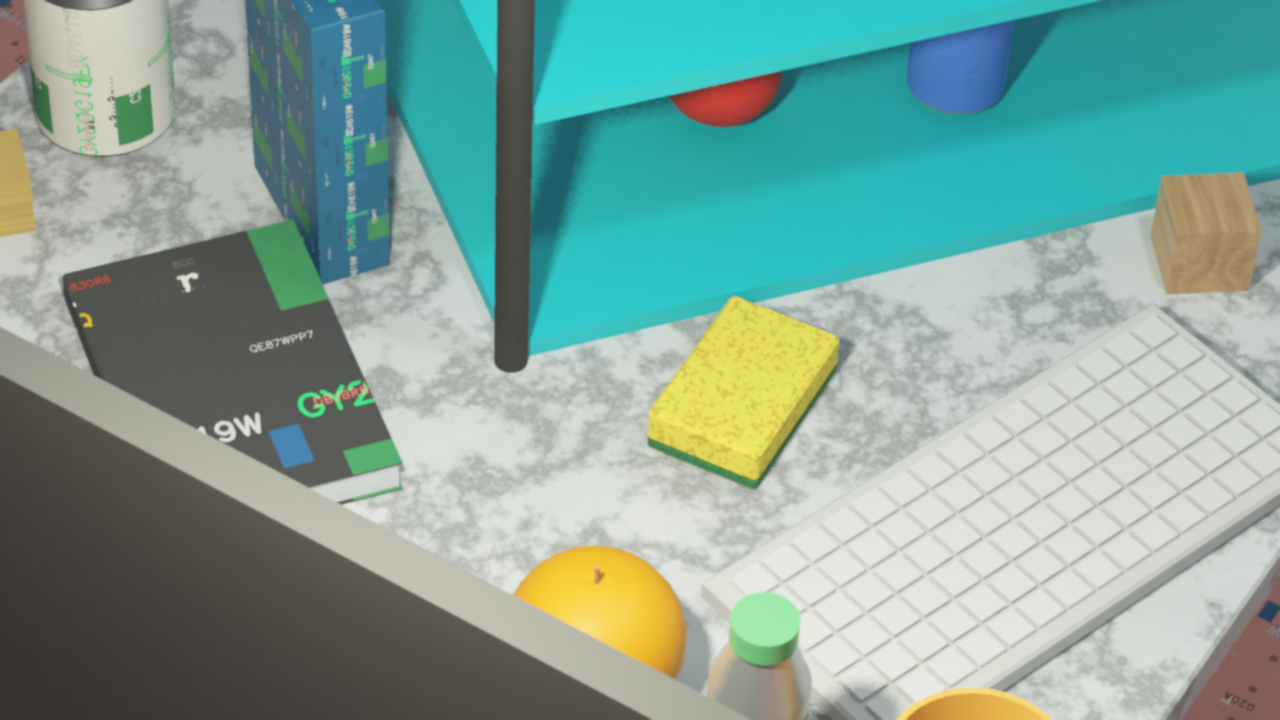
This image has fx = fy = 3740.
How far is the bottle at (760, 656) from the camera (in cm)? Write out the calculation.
True span: about 3.7 cm
Edge pixels: (716, 656), (803, 656)
Span in the image = 803 - 716 = 87 px
Distance from the camera = focal length * true span / span in the image = 3740 * 3.7 / 87 = 159.1 cm
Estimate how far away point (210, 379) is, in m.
1.829
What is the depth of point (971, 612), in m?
1.748
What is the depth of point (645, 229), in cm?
192.3
